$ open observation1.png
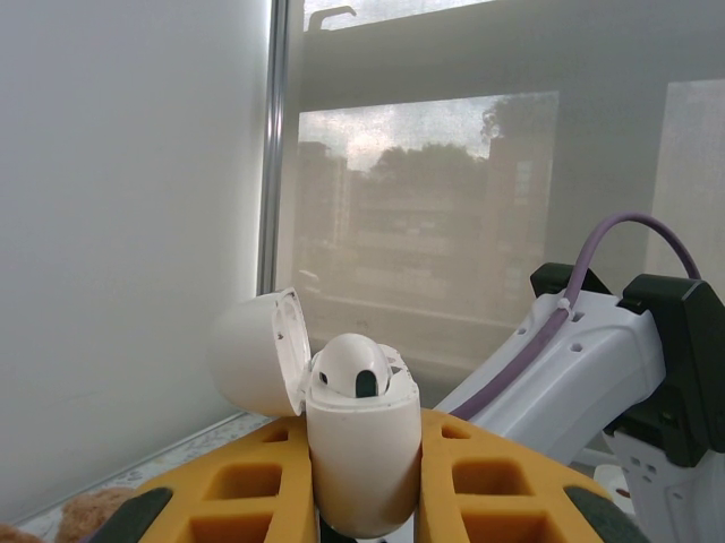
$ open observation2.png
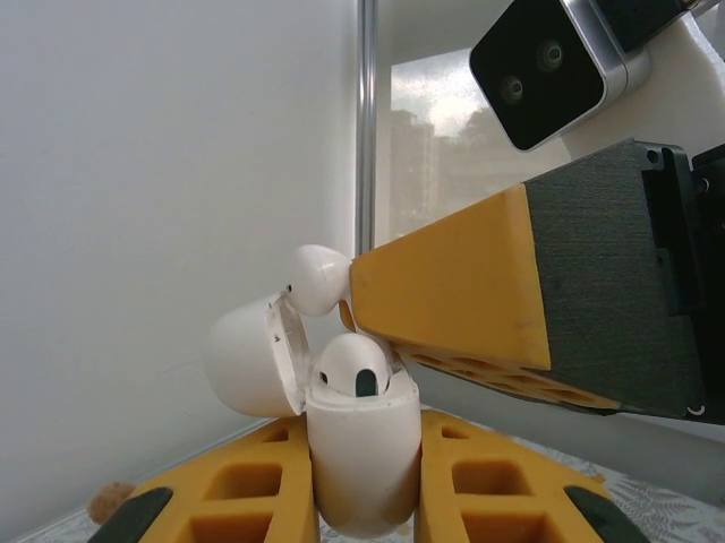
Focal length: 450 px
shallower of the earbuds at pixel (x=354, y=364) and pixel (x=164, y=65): earbuds at pixel (x=354, y=364)
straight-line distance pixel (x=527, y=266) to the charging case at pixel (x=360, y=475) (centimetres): 4.8
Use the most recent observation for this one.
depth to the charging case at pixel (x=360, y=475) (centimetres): 7.0
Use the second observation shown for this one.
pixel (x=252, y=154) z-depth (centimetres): 75.9
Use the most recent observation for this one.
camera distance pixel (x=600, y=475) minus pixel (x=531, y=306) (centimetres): 55.1
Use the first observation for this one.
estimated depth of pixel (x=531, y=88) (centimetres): 78.5
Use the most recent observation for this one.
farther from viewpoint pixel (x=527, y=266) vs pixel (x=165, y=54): pixel (x=165, y=54)
